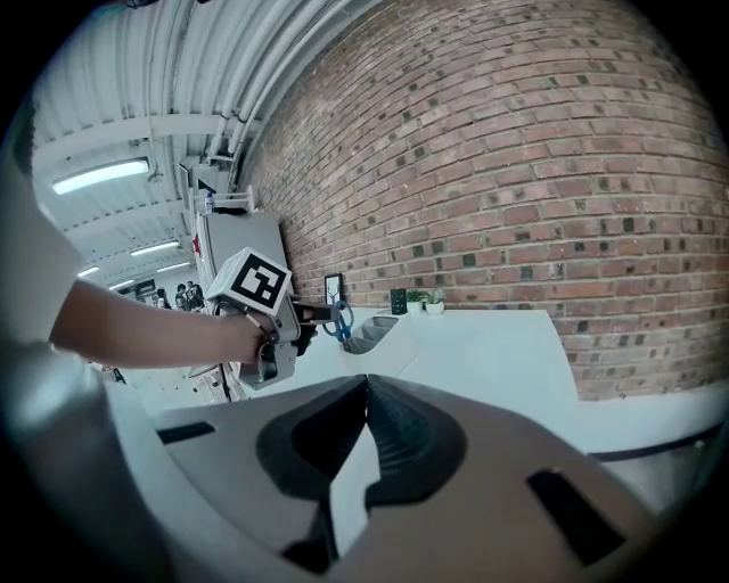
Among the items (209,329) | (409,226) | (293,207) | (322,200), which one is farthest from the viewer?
(293,207)

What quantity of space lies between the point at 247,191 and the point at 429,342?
6.828 ft

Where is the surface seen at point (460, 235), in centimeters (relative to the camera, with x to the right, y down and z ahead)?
(31.3, -18.8, 51.9)

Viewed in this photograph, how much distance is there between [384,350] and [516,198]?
0.563m

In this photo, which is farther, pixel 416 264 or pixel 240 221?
pixel 240 221

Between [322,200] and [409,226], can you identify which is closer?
[409,226]

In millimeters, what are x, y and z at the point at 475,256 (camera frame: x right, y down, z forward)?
(357, -114, 507)

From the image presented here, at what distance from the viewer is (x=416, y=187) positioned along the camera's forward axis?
22.22 inches

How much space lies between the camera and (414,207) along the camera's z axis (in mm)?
595

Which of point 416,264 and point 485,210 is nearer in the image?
point 485,210

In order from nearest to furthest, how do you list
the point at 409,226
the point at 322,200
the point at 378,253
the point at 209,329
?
1. the point at 209,329
2. the point at 409,226
3. the point at 378,253
4. the point at 322,200

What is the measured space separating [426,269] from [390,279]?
177 millimetres

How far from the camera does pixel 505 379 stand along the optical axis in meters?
0.228

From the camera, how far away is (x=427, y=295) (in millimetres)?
589

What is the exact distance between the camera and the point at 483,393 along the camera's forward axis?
0.221 m

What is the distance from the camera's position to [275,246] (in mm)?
1171

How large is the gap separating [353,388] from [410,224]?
64.1cm

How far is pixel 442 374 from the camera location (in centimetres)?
29.8

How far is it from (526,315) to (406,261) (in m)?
0.462

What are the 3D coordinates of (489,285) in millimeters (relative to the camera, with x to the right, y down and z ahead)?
(404, -20, 500)

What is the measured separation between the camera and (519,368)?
23.6 centimetres

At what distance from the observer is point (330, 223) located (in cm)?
90.6

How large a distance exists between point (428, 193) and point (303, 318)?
0.583 metres
